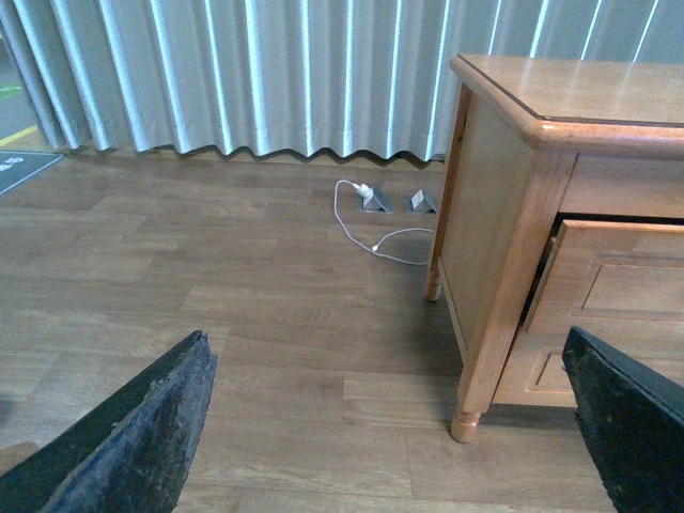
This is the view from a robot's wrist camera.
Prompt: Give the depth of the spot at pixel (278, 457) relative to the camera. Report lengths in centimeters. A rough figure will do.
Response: 65

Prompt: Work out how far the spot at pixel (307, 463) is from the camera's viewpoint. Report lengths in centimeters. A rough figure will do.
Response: 65

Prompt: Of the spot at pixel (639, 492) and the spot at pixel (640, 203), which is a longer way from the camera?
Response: spot at pixel (640, 203)

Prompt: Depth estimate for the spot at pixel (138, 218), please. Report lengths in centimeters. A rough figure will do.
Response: 124

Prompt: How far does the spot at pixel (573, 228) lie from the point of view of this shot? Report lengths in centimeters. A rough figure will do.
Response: 44

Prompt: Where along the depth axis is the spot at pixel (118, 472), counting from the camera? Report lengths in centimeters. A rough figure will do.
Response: 7

